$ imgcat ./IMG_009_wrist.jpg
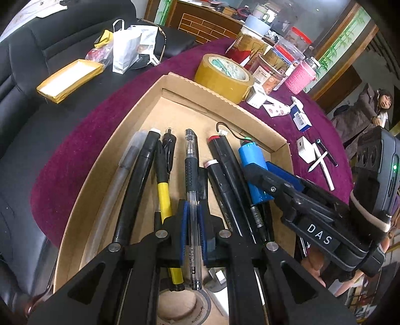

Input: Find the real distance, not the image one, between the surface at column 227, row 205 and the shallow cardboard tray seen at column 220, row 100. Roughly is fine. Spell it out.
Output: thirteen centimetres
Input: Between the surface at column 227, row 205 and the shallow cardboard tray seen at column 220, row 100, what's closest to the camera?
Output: the surface at column 227, row 205
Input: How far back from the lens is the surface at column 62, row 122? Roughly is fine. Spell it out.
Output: forty-two centimetres
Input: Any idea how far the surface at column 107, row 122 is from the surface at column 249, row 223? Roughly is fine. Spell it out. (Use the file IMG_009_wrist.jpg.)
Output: twenty centimetres
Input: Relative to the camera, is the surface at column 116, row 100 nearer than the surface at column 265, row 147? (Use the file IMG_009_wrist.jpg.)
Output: yes
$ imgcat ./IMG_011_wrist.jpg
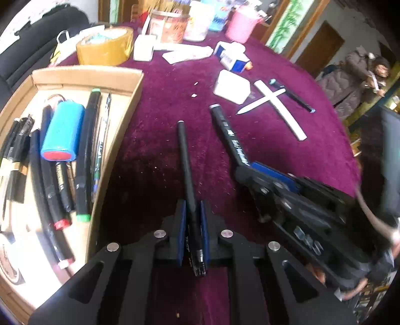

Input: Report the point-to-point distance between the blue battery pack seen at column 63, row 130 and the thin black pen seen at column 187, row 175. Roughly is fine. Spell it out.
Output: twelve centimetres
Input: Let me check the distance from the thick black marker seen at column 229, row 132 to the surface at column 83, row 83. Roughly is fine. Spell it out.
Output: nineteen centimetres
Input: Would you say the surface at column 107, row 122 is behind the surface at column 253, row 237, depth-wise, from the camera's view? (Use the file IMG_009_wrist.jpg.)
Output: yes
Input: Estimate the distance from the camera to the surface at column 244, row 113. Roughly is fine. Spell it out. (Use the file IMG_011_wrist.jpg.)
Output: twenty-one centimetres
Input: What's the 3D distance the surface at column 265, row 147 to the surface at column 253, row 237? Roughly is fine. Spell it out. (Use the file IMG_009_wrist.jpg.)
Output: fourteen centimetres
